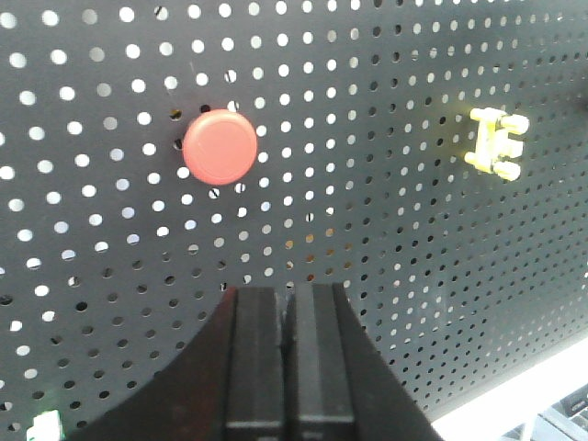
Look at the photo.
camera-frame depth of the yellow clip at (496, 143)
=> Its depth is about 12.1 in.
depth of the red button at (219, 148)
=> Its depth is about 8.9 in.
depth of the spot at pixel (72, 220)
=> Its depth is about 8.9 in.
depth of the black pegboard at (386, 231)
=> Its depth is about 13.1 in.
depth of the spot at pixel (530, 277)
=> Its depth is about 17.8 in.
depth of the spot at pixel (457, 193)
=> Its depth is about 14.0 in.
